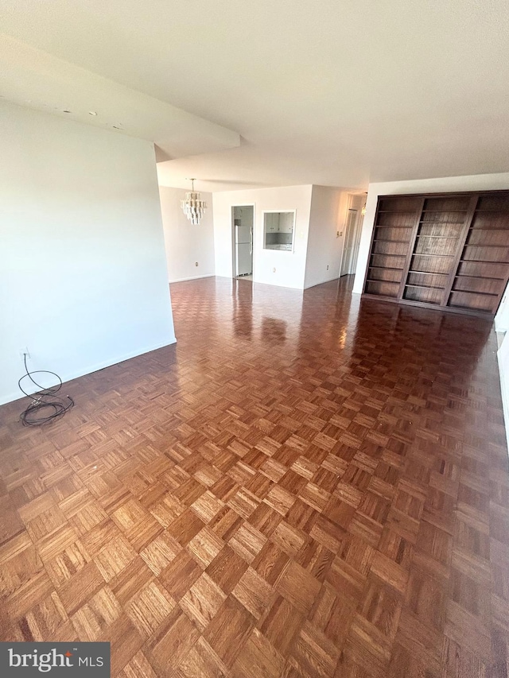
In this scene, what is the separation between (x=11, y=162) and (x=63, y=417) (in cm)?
196

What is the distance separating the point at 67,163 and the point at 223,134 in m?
1.38

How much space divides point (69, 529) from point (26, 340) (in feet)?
5.61

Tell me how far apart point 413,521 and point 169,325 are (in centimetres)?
308

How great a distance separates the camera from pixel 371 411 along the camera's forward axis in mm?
2289

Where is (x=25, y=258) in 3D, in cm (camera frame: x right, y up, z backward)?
(-186, 65, -220)

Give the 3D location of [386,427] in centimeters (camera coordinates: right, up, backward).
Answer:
(102, -69, -211)

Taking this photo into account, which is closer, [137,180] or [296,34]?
[296,34]

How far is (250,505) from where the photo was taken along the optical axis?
150 centimetres

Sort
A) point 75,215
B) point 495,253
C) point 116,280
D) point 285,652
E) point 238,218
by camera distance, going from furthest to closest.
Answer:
point 238,218 > point 495,253 > point 116,280 > point 75,215 > point 285,652

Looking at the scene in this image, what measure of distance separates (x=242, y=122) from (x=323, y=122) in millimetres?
706

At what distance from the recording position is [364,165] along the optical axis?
3939mm

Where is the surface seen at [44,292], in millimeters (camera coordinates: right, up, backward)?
(-1825, 402, -2363)

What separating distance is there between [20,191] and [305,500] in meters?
2.97

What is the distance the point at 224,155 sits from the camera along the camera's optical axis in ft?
11.5

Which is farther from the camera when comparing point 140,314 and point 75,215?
point 140,314

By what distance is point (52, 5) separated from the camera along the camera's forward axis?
1197 millimetres

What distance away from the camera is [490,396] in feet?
8.34

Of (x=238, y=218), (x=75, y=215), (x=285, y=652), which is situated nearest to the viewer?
(x=285, y=652)

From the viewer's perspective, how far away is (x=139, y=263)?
3004 millimetres

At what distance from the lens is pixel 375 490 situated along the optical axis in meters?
1.60

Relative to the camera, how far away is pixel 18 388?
7.82 ft

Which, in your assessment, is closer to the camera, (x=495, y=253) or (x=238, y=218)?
(x=495, y=253)
